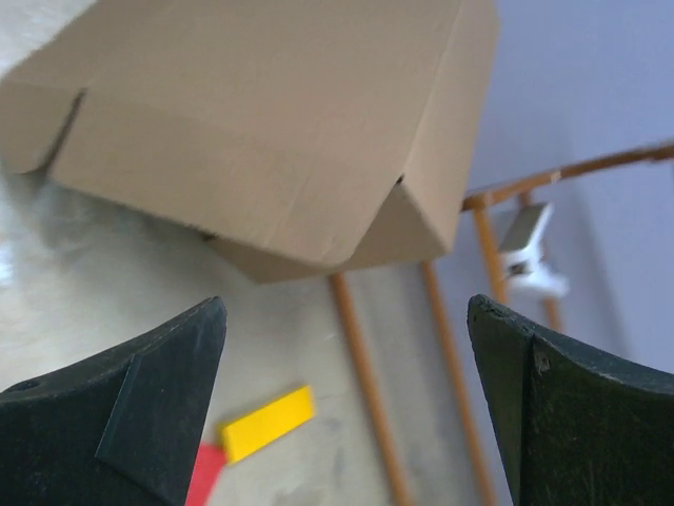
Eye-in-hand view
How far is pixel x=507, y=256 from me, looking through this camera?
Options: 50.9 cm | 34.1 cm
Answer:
34.1 cm
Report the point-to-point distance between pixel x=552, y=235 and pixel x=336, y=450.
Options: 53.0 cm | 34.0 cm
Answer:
34.0 cm
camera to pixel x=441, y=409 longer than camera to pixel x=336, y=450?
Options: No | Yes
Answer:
Yes
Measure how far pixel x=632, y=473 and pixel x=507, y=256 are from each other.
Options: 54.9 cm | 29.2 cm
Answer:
29.2 cm
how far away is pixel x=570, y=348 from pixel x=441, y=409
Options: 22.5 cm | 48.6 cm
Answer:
48.6 cm
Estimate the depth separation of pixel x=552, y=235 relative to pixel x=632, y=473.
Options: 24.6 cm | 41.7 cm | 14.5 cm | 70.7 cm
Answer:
41.7 cm
